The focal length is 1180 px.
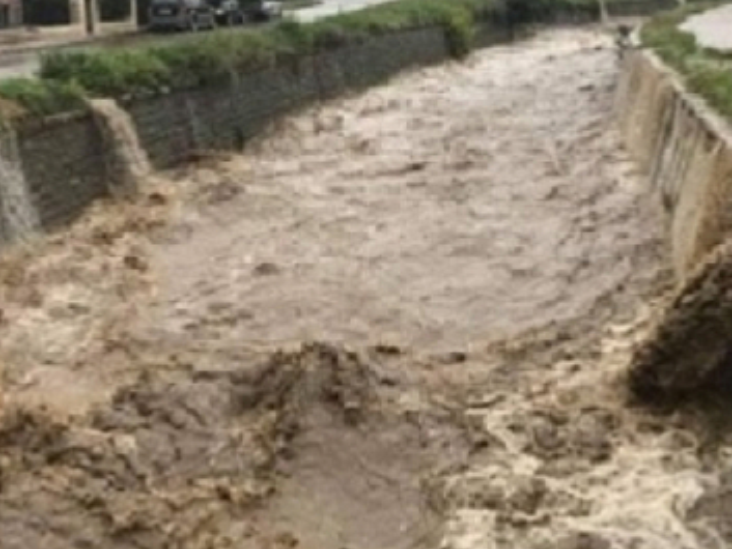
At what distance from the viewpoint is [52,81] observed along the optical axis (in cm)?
1680

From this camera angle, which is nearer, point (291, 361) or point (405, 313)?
point (291, 361)

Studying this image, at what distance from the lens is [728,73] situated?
1691 cm

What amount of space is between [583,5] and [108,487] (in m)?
48.3

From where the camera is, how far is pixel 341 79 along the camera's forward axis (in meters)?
27.7

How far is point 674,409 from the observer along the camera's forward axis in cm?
897

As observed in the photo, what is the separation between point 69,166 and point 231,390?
7.46m

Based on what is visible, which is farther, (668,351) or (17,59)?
(17,59)

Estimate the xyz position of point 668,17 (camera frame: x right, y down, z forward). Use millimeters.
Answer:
(9867, -8380, 38206)

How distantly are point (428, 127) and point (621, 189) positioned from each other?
292 inches

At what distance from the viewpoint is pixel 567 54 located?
126ft

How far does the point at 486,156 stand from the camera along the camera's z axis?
19.9m

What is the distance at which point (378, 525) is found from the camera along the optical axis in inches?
307

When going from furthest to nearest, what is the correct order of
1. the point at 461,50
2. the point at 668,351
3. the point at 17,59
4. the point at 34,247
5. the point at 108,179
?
the point at 461,50, the point at 17,59, the point at 108,179, the point at 34,247, the point at 668,351

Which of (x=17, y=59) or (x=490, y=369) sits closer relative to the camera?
(x=490, y=369)

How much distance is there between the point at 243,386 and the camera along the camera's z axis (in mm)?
9731

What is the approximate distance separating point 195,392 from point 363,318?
2591 mm

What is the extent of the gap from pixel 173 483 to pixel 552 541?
263 centimetres

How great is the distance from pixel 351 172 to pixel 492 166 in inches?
89.7

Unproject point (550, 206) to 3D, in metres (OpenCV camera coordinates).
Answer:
(2.50, -0.93, 15.92)

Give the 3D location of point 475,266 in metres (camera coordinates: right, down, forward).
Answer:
(1.26, -0.09, 13.44)

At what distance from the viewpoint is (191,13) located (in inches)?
1404

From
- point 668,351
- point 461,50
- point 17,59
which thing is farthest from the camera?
point 461,50
